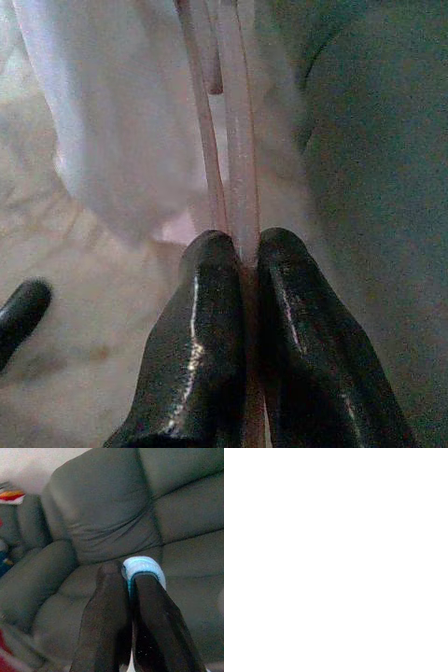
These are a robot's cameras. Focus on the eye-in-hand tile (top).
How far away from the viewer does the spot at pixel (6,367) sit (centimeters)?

62.0 centimeters

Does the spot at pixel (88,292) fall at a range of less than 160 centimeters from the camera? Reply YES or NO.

YES

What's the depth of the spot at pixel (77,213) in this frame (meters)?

0.711 meters

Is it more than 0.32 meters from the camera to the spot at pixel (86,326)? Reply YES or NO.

YES

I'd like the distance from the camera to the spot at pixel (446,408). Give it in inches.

13.1 inches

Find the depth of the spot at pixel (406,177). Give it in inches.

14.1 inches

